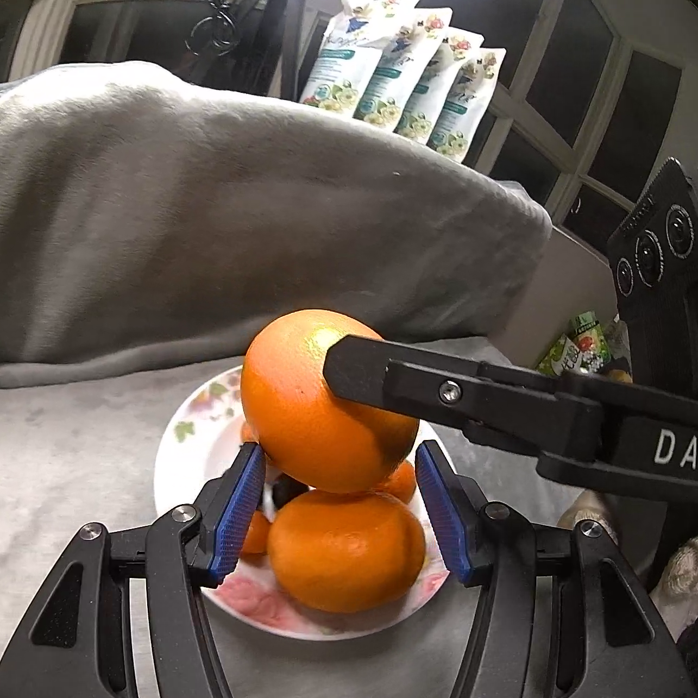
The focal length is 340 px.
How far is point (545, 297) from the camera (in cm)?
47.9
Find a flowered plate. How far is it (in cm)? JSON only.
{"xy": [200, 442], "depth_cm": 17.3}
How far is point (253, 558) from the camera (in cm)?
14.5
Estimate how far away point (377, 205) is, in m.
0.228
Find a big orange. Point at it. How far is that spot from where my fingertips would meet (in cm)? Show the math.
Where the fingertips would meet: at (340, 448), depth ≈ 13.1 cm
Big orange: at (333, 445), depth ≈ 10.1 cm
Ahead = object depth - fingertip depth = 10.1 - 13.1 = -3.0 cm
Right of the fingertips ≈ -0.2 cm
Down from the fingertips ≈ -0.9 cm
Straight-line distance = √(ahead² + right² + down²) = √((-3.0)² + (-0.2)² + (-0.9)²) = 3.1 cm
